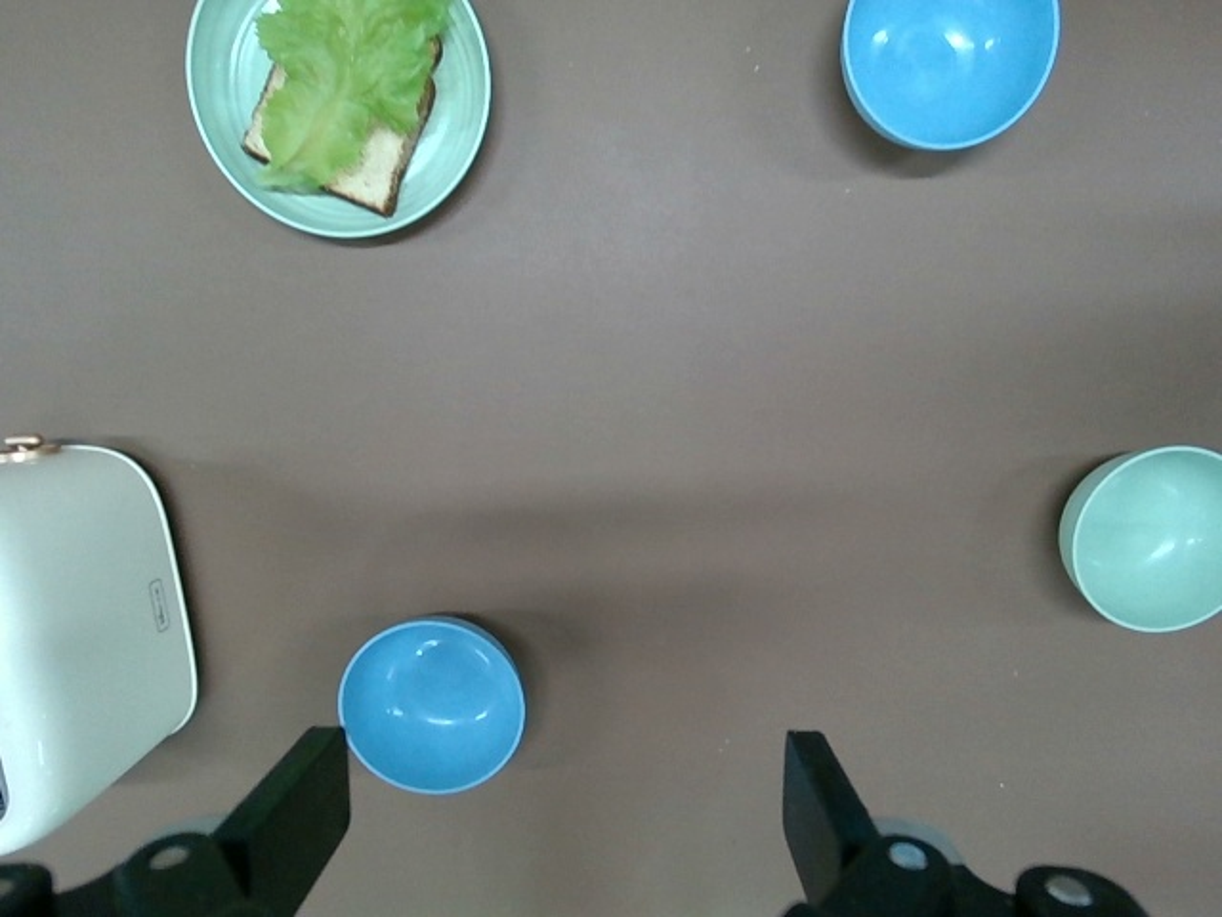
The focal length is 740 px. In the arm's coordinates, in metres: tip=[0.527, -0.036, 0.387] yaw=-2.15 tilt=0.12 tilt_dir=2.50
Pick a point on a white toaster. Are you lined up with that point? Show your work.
White toaster: at (96, 635)
Spot straight below the gripper: (606, 442)
Offset right in the picture ≈ -0.325 m
Offset up in the picture ≈ -0.098 m
Picture right, in the arm's axes = (cos(yaw), sin(yaw)) = (cos(-2.15), sin(-2.15)) = (-0.547, -0.837)
Picture up, in the arm's axes = (-sin(yaw), cos(yaw)) = (0.837, -0.547)
Move = offset right · picture right + offset up · picture up = -0.325 · (-0.547, -0.837) + (-0.098) · (0.837, -0.547) = (0.096, 0.326) m
Goal = tip + move = (0.527, -0.036) + (0.096, 0.326) = (0.623, 0.290) m
Distance to move = √(0.096² + 0.326²) = 0.340 m
Lined up (within 0.02 m)? 0.340 ≥ 0.02, so no
